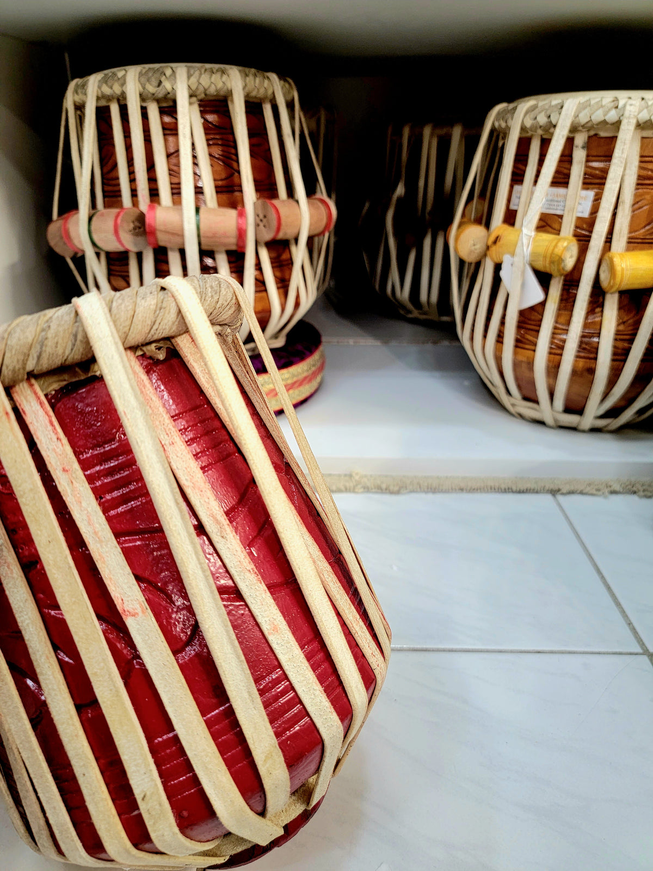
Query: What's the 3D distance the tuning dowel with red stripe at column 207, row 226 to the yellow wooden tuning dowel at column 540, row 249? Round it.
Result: 26 centimetres
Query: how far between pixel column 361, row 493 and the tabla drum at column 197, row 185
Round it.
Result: 28 centimetres
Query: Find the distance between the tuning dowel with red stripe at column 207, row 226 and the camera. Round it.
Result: 66 centimetres
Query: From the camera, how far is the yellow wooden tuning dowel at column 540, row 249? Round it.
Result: 67 centimetres
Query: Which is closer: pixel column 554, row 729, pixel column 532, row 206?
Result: pixel column 554, row 729
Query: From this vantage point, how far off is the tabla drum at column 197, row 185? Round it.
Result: 68 centimetres
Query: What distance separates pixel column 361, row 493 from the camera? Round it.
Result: 71 centimetres
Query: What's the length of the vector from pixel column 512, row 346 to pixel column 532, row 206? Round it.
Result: 12 centimetres
